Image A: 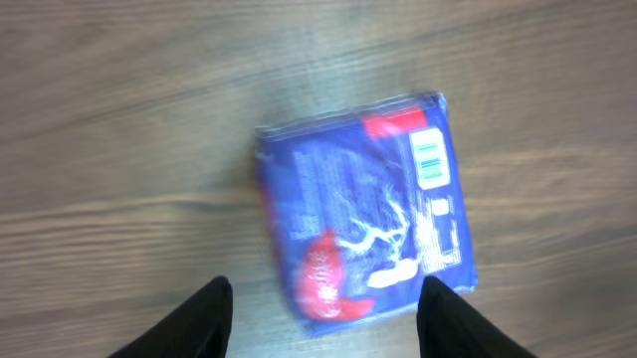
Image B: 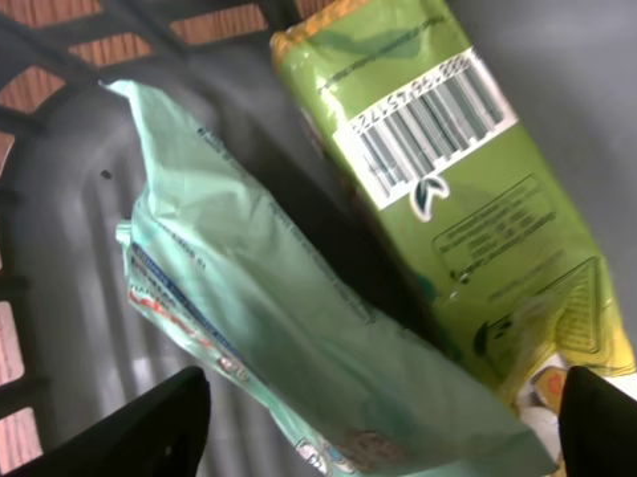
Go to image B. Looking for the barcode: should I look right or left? right
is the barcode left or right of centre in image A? right
